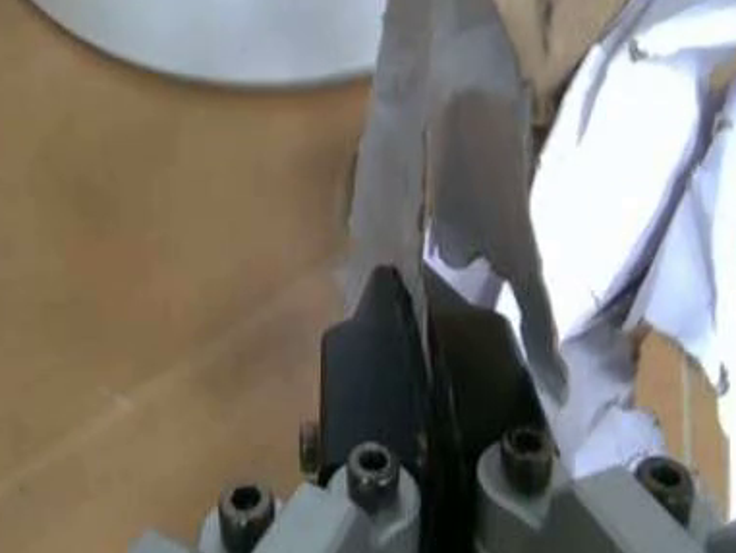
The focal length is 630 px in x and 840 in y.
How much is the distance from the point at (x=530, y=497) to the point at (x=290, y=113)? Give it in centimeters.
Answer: 18.1 cm.
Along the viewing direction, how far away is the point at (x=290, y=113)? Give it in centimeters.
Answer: 24.8 cm.
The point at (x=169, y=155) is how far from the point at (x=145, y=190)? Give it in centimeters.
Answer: 1.4 cm.
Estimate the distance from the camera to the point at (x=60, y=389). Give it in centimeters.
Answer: 20.1 cm.
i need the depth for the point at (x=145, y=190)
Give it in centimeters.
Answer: 23.3 cm.
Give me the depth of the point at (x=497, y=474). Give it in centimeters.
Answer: 9.3 cm.
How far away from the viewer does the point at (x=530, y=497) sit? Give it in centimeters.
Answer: 9.1 cm.
